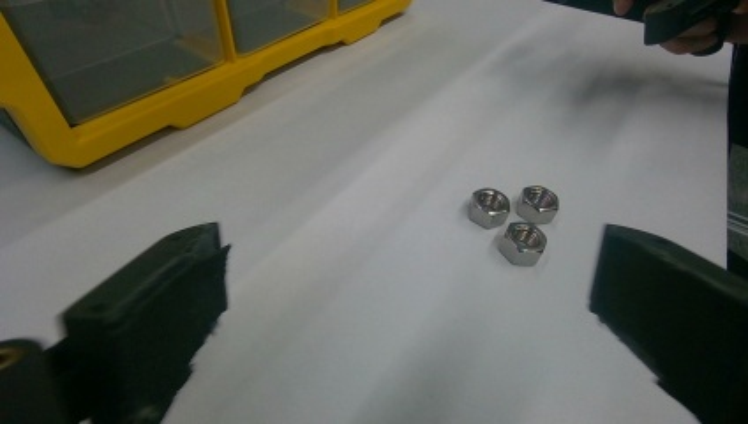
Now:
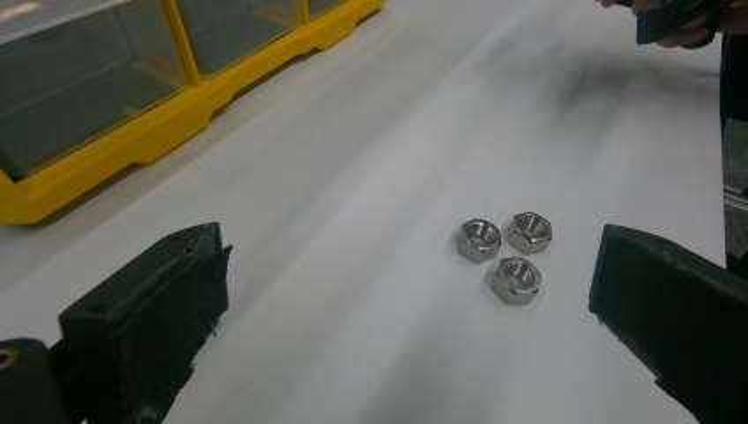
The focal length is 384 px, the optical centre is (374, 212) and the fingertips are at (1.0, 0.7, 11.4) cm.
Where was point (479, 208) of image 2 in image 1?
[491, 180]
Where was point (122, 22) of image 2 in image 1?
[170, 5]
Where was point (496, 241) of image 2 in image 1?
[505, 208]
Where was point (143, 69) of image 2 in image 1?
[184, 46]
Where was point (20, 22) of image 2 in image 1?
out of view
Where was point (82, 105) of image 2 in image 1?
[130, 67]
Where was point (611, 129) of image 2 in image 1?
[621, 128]
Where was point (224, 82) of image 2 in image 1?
[258, 61]
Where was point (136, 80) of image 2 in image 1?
[177, 54]
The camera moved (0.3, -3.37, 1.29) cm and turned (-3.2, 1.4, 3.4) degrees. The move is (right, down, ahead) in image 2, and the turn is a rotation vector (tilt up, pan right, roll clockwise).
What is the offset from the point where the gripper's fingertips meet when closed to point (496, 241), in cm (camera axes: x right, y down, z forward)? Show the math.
Match in image 1: (505, 208)
Lens distortion: small
With the camera's turn undone = (505, 208) rotated by (3.2, -1.4, -3.4) degrees = (494, 179)
Parallax in y = 179 - 241 = -62 px
Pixels from centre = 179 - 212 = -33 px
Depth = (focal length × move down - pixels from centre × move ahead) / parallax = (384 × (-3.37) - (-33) × 1.29) / (-62) = (-1294.08 - (-42.57)) / (-62) = -1251.51 / (-62) = 20.2 cm
Right of the camera = (x - centre x) × depth / focal length = (496 - 374) × 20.2 / 384 = 6.4 cm
Down from the camera = (y - centre y) × depth / focal length = (241 - 212) × 20.2 / 384 = 1.5 cm
Offset = (right, down, depth) - fingertips = (6.4, 1.5, 20.2) - (1.0, 0.7, 11.4) = (5.4, 0.8, 8.8) cm
Would closing now pinch that exact spot? no
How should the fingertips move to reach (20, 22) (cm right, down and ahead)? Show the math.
Match in image 1: out of view, so can't triangulate
Depth by eye ≈ 16.8 cm
Right of the camera = (x - centre x) × depth / focal length = (20 - 374) × 16.8 / 384 = -15.5 cm
Down from the camera = (y - centre y) × depth / focal length = (22 - 212) × 16.8 / 384 = -8.3 cm
Offset = (right, down, depth) - fingertips = (-15.5, -8.3, 16.8) - (1.0, 0.7, 11.4) = (-16.5, -9.0, 5.4) cm
Would closing now pinch that exact spot? no
